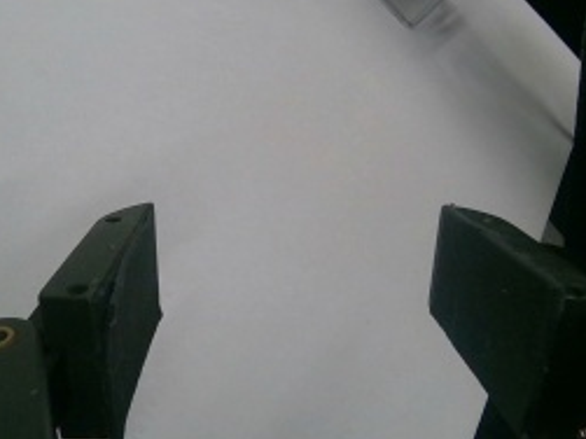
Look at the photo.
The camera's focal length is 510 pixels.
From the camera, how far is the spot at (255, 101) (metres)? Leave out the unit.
0.242
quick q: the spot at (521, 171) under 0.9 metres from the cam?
Yes
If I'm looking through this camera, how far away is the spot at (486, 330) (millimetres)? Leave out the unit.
91
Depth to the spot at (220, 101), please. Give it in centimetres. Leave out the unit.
22.9
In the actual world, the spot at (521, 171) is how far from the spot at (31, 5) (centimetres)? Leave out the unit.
31.3
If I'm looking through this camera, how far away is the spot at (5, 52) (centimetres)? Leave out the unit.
17.8
